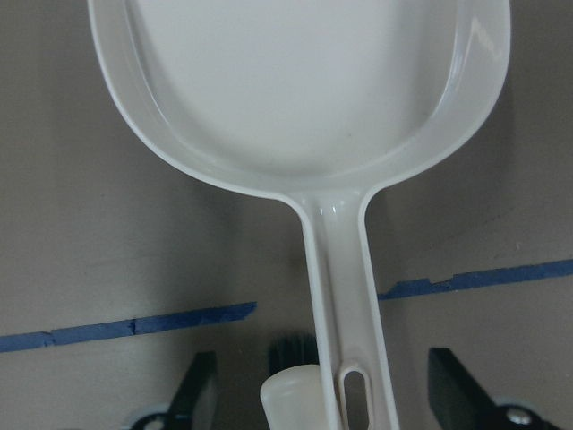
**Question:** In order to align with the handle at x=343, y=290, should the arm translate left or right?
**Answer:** right

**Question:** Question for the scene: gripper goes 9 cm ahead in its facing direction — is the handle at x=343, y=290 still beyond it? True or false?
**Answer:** false

